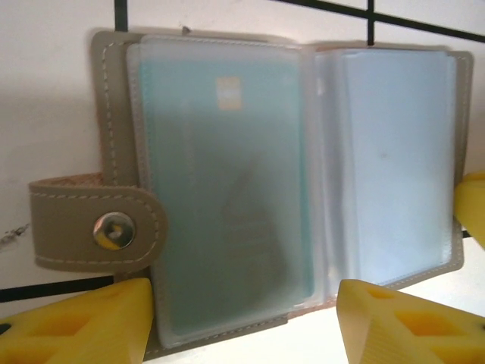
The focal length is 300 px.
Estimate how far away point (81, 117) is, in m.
0.090
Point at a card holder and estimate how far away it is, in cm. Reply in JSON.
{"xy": [286, 163], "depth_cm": 10.5}
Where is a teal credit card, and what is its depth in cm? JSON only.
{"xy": [224, 124], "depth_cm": 9.9}
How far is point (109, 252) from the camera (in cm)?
8.4
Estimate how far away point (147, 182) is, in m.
0.094
